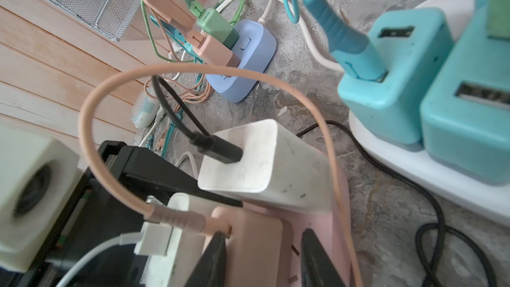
(1) Tapping the pale blue strip at pixel (251, 63) on its left side as the camera sees it: will that move the pale blue strip at pixel (251, 63) away from the white strip at pixel (446, 189)?
Solution: no
(2) After mirroring the image left-to-right, which would appear higher, the pink plug at pixel (255, 268) or the white strip at pixel (446, 189)?
Solution: the white strip
(3) If this photo were mirrored left-to-right, would the pale blue strip at pixel (251, 63) then appear to the left of the white strip at pixel (446, 189)?
Solution: no
(4) A time-of-flight sensor at the camera times light round trips. Which gives the longer round trip: the peach plug at pixel (214, 50) or the white strip at pixel (446, 189)?
Solution: the peach plug
